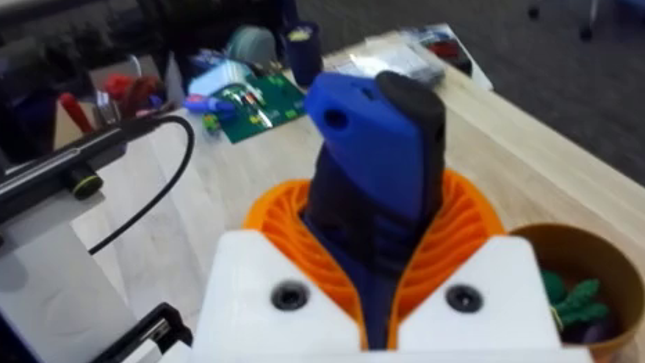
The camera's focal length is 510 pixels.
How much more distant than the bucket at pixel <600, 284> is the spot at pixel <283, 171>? It's 27.1 centimeters farther away.
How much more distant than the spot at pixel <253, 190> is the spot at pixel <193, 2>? It's 159.8 centimeters farther away.
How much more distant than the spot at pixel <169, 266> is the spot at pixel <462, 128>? It's 14.9 centimeters farther away.
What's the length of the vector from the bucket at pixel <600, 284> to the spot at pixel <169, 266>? Roughly 49.3 centimeters in a straight line.
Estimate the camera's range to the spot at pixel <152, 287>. Looks like 62.4 centimeters.
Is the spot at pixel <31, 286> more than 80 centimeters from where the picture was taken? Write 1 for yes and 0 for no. 0
